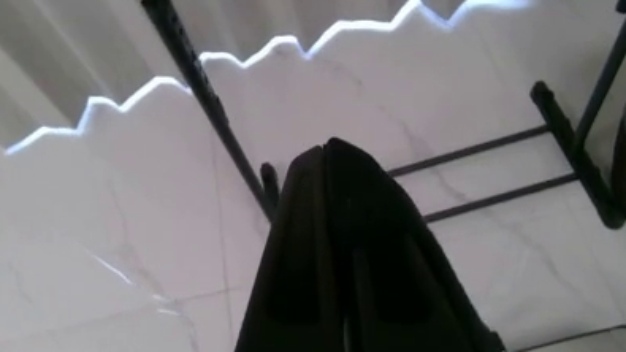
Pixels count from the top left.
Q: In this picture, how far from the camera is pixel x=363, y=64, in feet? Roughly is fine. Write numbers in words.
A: Five feet
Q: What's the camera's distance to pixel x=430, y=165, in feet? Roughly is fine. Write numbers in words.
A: Four feet
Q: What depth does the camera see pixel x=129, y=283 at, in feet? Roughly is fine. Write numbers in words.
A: Four feet
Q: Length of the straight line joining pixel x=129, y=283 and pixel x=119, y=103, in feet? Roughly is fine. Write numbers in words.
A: Two feet
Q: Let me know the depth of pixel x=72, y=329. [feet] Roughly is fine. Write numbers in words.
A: Four feet
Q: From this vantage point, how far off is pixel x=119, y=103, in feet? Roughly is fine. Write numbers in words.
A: Five feet
